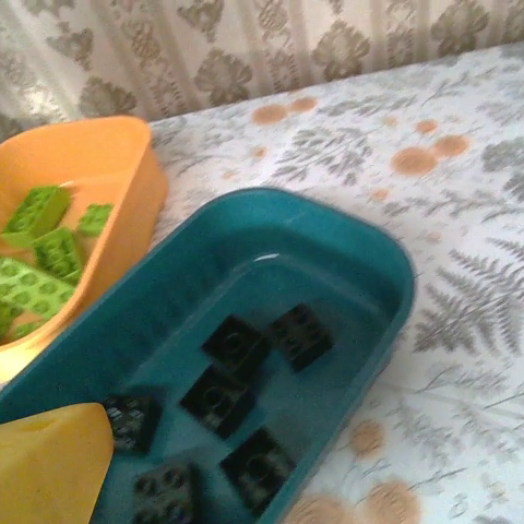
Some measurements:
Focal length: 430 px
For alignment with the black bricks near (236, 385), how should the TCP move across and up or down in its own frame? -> left 4.9 cm, then down 10.6 cm
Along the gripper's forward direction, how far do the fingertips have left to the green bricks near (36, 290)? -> about 21.1 cm
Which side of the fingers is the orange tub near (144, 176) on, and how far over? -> left 14.4 cm
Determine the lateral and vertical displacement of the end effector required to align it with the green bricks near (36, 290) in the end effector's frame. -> left 21.0 cm, then down 8.3 cm
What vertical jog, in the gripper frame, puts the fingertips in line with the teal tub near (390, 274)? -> down 4.9 cm
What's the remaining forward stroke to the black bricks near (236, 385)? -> about 13.4 cm
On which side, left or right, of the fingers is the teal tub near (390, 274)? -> right
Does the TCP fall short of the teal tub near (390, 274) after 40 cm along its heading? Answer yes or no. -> no
